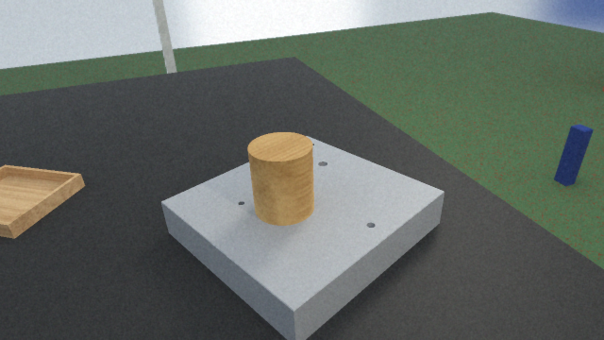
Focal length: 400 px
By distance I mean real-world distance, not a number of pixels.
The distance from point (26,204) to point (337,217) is 28.6 centimeters.
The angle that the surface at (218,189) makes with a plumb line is 90 degrees.
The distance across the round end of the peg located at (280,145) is 4.4 centimeters.
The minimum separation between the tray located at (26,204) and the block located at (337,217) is 12.2 centimeters.
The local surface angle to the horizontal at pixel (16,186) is 0 degrees.
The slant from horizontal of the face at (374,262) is 90 degrees.
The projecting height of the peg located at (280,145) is 5.1 centimeters.
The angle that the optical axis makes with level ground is 30 degrees.
